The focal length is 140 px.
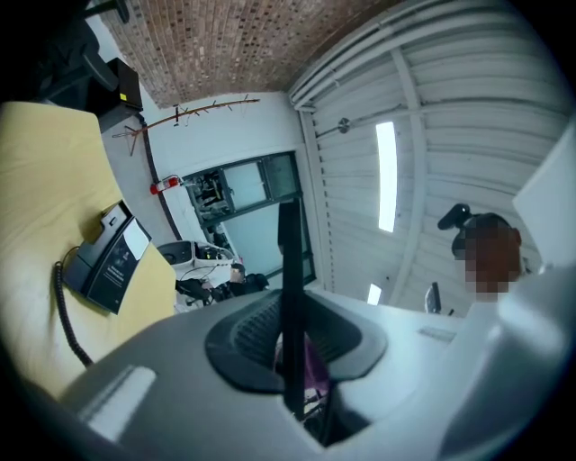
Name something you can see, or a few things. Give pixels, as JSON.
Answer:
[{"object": "coiled cord", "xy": [62, 302]}]

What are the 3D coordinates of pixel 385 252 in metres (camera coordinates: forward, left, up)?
(1.779, -1.458, -0.409)

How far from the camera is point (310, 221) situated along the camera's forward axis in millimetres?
3028

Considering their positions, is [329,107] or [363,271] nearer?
[329,107]

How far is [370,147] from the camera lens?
4.809ft

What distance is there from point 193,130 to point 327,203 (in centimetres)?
264.1

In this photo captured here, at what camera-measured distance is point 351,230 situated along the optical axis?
2334 mm

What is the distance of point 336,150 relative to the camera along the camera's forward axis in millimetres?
1989

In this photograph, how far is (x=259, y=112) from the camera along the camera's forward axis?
5.861ft

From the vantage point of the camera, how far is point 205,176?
1945mm

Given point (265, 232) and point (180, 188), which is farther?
point (265, 232)

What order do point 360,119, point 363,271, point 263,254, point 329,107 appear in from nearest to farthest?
point 360,119 → point 329,107 → point 363,271 → point 263,254

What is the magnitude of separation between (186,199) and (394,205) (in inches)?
107.68

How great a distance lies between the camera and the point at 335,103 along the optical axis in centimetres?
157.4

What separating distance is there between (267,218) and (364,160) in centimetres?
194.8

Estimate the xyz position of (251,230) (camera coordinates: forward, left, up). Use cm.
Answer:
(258.2, 73.3, -10.4)

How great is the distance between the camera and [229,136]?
171.5 cm

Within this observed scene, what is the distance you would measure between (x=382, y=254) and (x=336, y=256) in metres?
1.26
